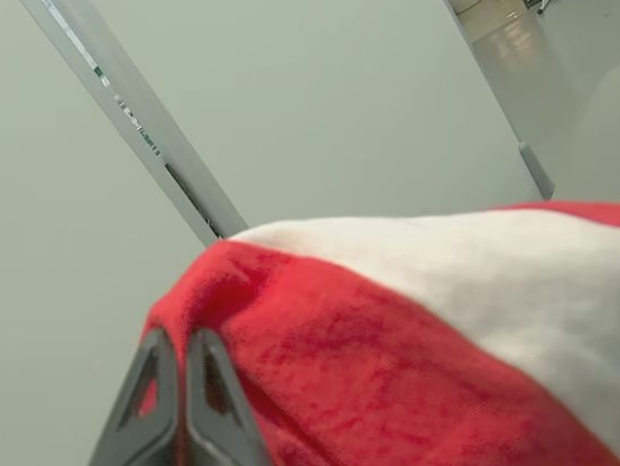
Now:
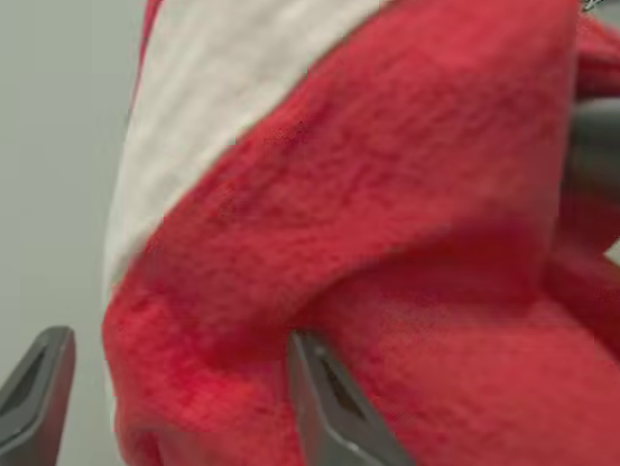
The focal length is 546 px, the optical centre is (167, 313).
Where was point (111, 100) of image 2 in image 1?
[141, 334]
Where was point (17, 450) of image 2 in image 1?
on the gripper
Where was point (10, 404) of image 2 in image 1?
on the gripper
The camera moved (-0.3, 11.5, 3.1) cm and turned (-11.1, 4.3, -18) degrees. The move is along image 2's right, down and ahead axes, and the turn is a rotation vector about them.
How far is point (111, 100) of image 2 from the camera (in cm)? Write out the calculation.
Same point in image 1: (141, 334)
Lens distortion: small
Corrected for the turn = (141, 334) rotated by (11.1, -4.3, 18) degrees = (111, 213)
Parallax in y = 213 - 100 = 113 px
Pixels from centre = 213 - 313 = -100 px
Depth = (focal length · move down - pixels from centre · move ahead) / parallax = (546 · 11.5 - (-100) · 3.1) / 113 = (6279 - (-310)) / 113 = 6589 / 113 = 58.3 cm
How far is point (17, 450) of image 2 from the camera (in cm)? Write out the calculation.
Same point in image 1: it moves with the camera, so can't triangulate
Depth ≈ 7.7 cm
